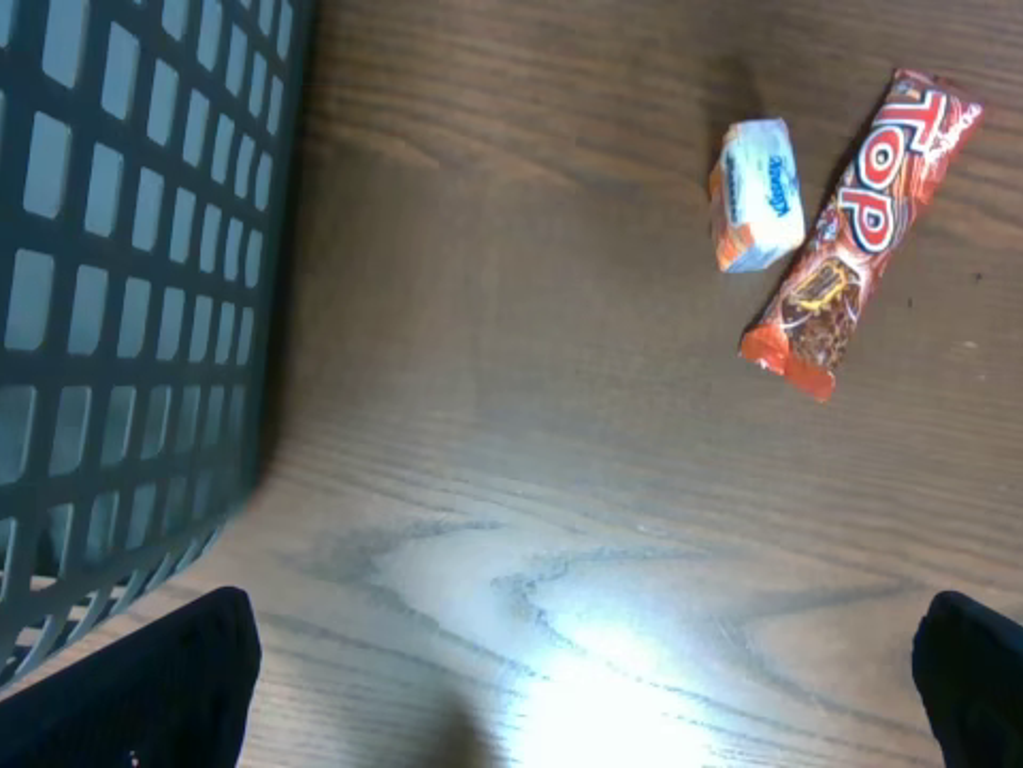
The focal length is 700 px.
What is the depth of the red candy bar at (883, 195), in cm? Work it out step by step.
Actual span ~ 16.7 cm
Edges: (782, 373), (948, 83)
Span in the image = sqrt((948 - 782)**2 + (373 - 83)**2) = 334 px
Depth = focal length * actual span / span in the image = 700 * 16.7 / 334 = 35.0 cm
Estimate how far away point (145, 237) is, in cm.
22.7
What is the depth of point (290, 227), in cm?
37.1
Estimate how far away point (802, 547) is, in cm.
35.9
